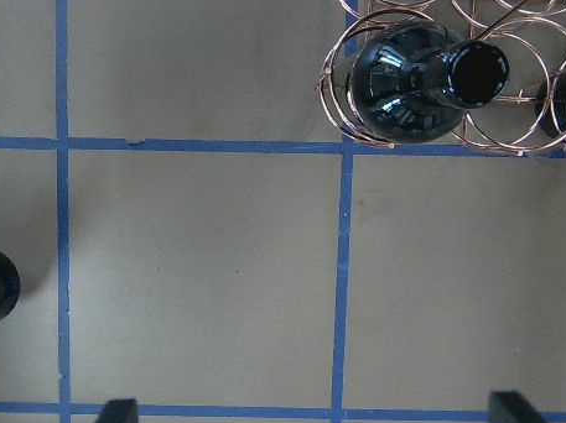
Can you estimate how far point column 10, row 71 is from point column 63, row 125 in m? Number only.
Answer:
0.06
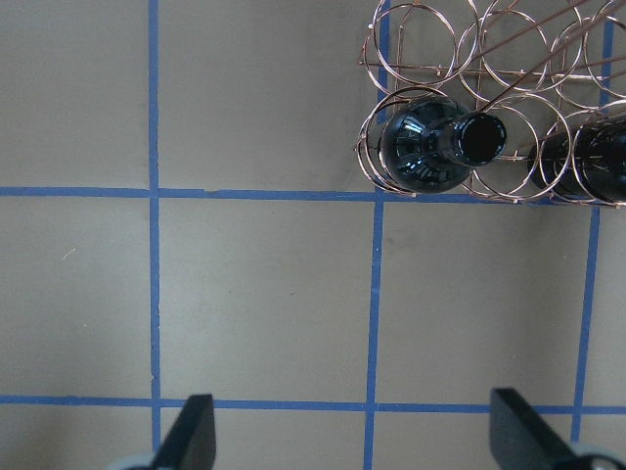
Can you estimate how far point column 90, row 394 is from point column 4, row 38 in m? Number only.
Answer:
0.40
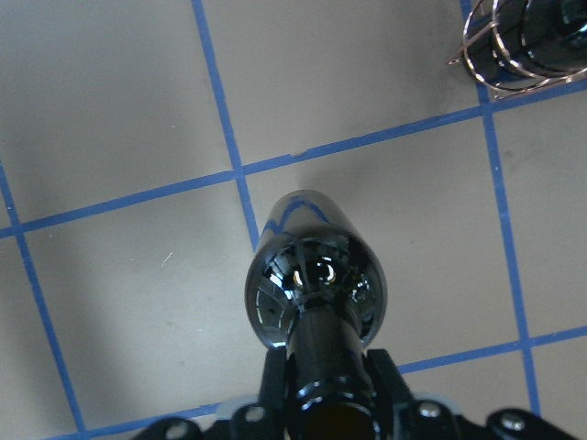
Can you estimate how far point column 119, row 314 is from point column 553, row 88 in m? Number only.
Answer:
0.49
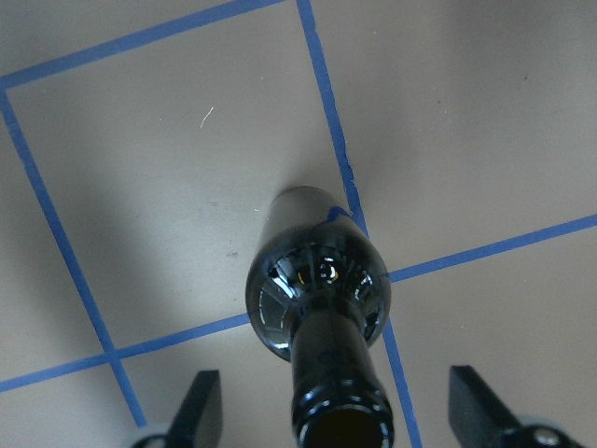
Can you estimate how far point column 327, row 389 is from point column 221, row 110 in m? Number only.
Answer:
0.26
